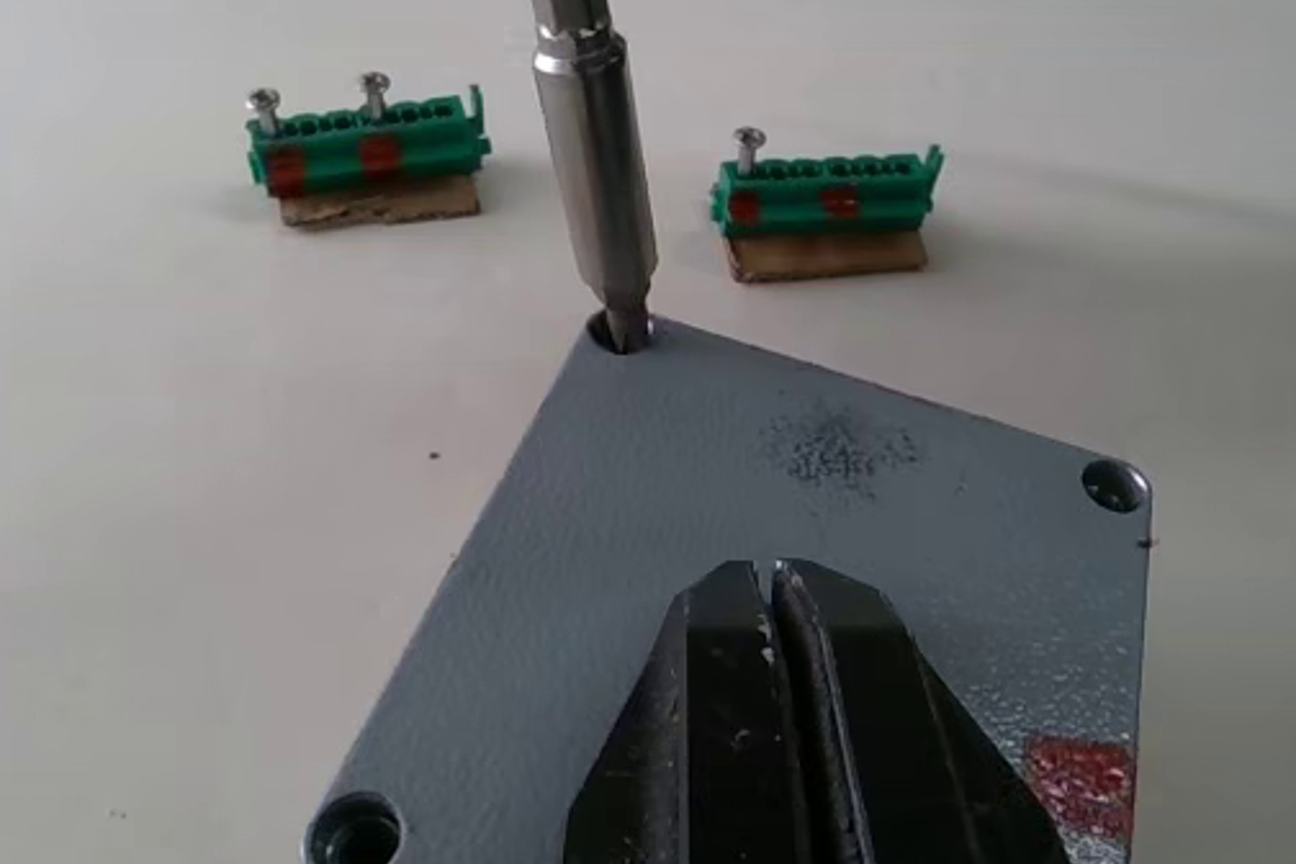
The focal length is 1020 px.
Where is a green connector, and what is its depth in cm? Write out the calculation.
Location: (870, 191)
Edges: (710, 204), (933, 187)
Apparent size = √((933 − 710)² + (204 − 187)²) = 224 px
Actual size ≈ 4.8 cm
Depth = focal length × actual size ÷ apparent size = 1020 × 4.8 ÷ 224 = 21.9 cm
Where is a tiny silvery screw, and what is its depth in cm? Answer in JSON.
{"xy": [752, 140], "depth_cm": 20.4}
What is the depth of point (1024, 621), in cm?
11.0
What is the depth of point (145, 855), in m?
0.141
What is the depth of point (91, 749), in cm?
14.9
